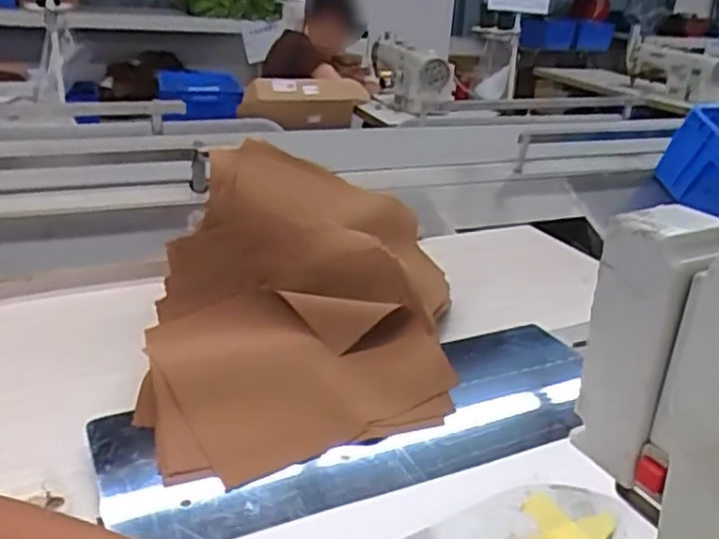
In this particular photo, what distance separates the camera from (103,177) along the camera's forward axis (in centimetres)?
120.3

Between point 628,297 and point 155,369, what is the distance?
15.88 inches

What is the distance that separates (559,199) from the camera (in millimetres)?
1574

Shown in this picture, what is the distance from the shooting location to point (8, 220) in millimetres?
1143

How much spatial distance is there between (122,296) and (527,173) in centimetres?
107.9

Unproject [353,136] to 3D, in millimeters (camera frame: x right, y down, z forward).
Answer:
(-14, -349, 1801)

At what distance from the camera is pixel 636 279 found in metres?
0.297

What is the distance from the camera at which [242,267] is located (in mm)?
653

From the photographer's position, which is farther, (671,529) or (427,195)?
(427,195)

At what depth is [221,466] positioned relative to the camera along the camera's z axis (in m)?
0.521

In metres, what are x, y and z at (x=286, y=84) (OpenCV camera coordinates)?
(-0.225, -0.573, 2.128)

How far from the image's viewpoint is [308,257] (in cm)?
66.2

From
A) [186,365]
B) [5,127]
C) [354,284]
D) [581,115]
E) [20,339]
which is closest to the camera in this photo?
[186,365]

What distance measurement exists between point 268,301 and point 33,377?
23.5cm

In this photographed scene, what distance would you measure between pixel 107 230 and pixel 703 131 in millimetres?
1304

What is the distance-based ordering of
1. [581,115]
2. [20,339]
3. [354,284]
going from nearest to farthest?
[354,284] < [20,339] < [581,115]

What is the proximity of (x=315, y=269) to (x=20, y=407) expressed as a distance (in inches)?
11.31

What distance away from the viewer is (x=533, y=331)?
2.354 ft

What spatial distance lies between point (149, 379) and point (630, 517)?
384 mm

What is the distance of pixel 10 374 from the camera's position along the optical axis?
26.28 inches

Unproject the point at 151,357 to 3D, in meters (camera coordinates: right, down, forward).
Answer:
(-0.175, 0.074, 0.588)

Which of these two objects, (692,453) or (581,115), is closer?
(692,453)

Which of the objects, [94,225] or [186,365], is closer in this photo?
[186,365]
